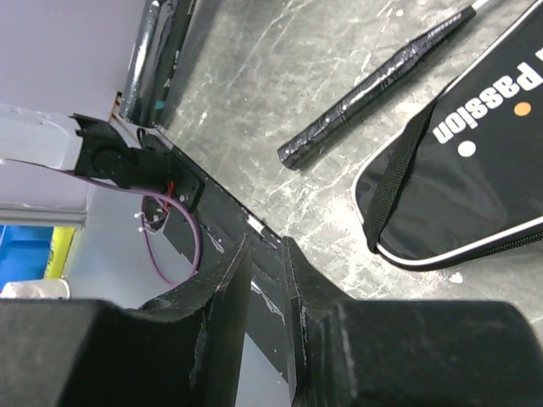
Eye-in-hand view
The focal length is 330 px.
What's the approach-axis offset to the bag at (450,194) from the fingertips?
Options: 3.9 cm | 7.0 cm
7.0 cm
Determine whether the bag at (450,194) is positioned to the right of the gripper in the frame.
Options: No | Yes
Yes
